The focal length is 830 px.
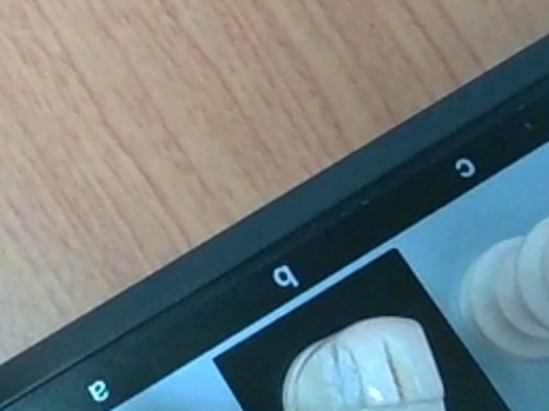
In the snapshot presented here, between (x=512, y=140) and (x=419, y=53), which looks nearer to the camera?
(x=512, y=140)

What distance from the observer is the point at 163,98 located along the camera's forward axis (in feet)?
0.48

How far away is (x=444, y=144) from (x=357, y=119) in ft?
0.07

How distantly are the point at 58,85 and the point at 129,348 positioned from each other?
5.4cm

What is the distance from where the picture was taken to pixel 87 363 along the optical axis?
11.8 centimetres

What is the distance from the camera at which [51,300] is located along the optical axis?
0.449 ft

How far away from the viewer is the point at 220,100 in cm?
14.8

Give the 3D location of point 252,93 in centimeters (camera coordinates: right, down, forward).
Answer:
(-0.4, -2.0, 14.8)

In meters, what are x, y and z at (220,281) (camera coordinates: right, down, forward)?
(-0.008, 0.011, 0.123)

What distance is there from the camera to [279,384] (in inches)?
4.72

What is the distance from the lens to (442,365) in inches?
4.81

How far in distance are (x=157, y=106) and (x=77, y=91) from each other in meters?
0.01

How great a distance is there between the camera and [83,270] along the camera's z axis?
0.14 meters

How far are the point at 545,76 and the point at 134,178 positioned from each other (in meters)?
0.07

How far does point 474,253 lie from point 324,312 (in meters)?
0.02

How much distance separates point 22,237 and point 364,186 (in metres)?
0.06

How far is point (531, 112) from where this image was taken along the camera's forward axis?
0.13 meters

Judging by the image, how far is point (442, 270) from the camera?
0.12m

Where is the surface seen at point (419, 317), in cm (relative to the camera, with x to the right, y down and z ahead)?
(2.0, 1.6, 12.3)
